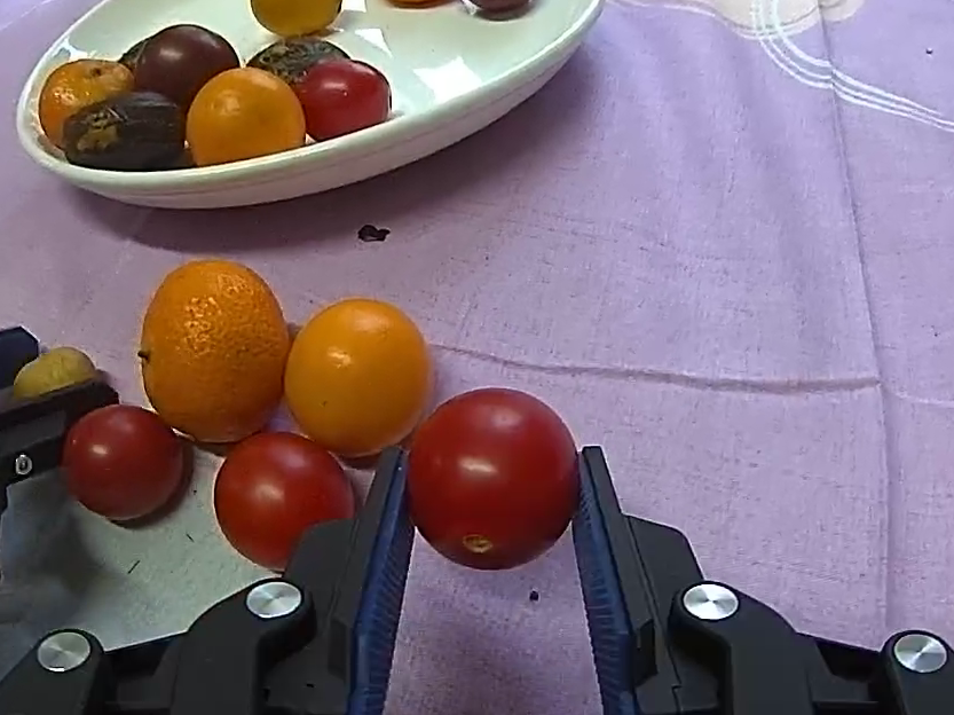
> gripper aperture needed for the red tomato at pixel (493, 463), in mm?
27 millimetres
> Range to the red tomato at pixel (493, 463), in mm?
105 millimetres
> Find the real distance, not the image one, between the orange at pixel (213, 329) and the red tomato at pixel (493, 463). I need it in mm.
79 millimetres
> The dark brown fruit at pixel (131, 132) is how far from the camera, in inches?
7.8 inches
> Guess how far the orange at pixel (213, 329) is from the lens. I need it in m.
0.149 metres
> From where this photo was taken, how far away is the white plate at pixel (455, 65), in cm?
27.1 centimetres
